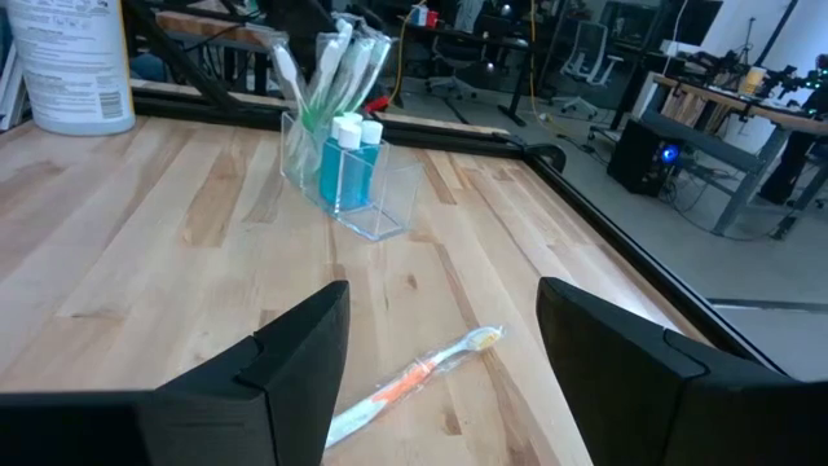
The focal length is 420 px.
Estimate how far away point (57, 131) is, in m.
0.50
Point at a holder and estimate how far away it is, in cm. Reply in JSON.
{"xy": [360, 183], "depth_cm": 46.6}
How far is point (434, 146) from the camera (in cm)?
72.6
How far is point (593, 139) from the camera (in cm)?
440.3
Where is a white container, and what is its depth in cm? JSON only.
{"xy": [67, 33], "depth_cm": 45.7}
